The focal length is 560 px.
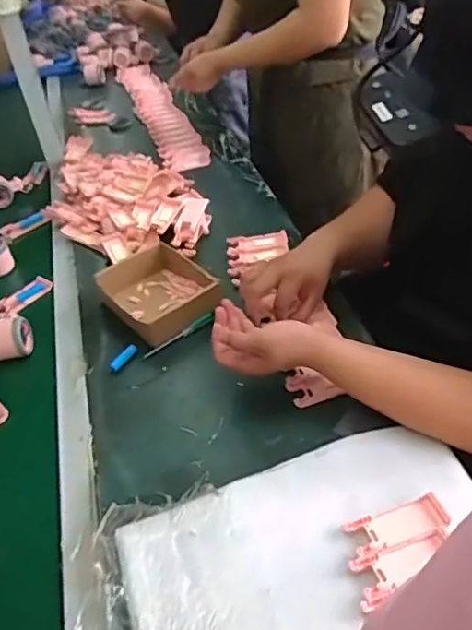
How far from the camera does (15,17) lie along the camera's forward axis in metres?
1.05

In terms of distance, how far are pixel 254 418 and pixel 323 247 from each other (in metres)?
0.30

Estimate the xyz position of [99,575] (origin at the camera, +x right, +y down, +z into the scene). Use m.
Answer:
(-0.134, 0.255, 0.536)

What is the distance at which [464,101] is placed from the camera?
1.646 feet

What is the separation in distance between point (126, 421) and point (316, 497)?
268 millimetres

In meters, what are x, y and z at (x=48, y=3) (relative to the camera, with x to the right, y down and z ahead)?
(-0.748, -1.241, 2.257)

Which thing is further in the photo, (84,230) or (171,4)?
(171,4)

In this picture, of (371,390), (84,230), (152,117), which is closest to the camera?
(371,390)

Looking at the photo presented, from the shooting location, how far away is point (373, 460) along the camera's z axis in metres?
0.62

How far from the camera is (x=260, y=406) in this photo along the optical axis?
725mm

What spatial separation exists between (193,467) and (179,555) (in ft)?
0.41

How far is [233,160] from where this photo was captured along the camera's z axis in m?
1.26

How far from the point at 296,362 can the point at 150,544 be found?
0.853 ft

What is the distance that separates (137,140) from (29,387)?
779mm

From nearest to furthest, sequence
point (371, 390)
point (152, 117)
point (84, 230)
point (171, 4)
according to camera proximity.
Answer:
point (371, 390)
point (84, 230)
point (152, 117)
point (171, 4)

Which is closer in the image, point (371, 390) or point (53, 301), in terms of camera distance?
point (371, 390)

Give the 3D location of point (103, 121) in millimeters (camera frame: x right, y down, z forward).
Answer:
(-351, -513, 1492)

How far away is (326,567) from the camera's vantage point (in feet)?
1.77

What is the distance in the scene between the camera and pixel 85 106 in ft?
5.21

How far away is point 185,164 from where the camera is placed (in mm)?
1283

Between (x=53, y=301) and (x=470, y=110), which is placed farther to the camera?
(x=53, y=301)

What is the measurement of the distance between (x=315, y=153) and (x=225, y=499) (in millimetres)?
821

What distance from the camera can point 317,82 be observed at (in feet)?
3.58
